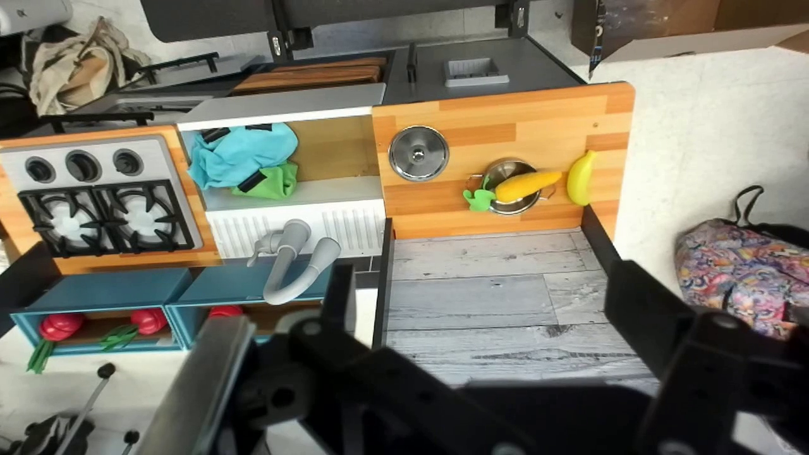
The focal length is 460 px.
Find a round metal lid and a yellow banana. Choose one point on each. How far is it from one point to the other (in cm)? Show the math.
Round metal lid: pixel (419, 149), depth ≈ 75.1 cm
Yellow banana: pixel (579, 172), depth ≈ 74.9 cm
Offset across the image ≈ 26.1 cm
Depth offset = 75.1 - 74.9 = 0.2 cm
Distance = √(offset across the image² + depth offset²) = √(26.1² + 0.2²) = 26.1 cm
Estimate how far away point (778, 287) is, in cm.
118.7
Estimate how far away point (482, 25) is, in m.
1.18
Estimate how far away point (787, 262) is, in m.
1.20
